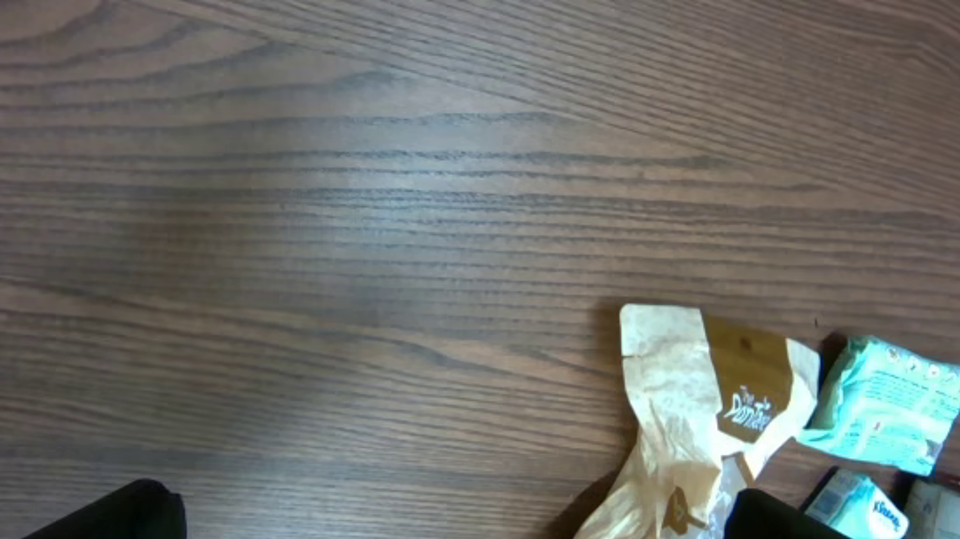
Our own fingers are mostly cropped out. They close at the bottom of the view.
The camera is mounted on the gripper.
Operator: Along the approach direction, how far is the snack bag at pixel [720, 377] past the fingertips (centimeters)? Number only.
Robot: 16.8
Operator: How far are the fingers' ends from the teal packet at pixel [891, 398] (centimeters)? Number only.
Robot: 36.3
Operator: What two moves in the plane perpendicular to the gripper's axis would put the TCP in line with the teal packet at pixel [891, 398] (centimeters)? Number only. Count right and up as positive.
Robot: [26.8, -12.2]
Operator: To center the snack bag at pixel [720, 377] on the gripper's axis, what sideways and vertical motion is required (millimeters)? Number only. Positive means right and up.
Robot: [135, -79]
